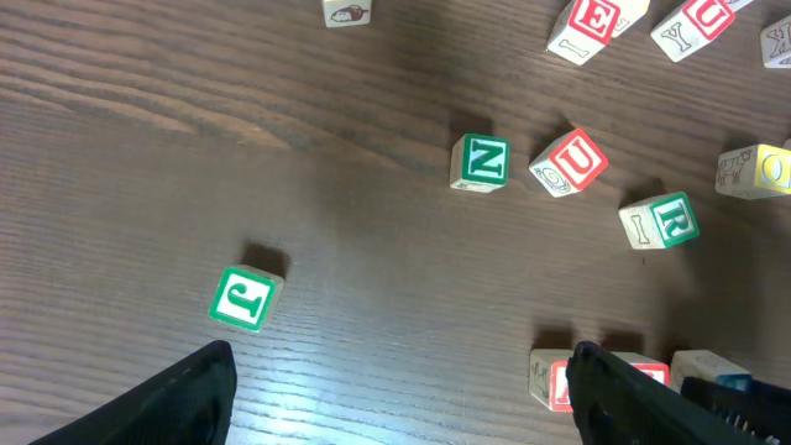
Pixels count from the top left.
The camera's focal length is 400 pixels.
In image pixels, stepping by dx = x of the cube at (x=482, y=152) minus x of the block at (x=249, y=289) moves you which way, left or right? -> Right
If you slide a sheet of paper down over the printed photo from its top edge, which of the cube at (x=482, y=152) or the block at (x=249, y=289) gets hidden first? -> The cube
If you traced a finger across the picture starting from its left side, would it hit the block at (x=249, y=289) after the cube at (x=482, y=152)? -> No
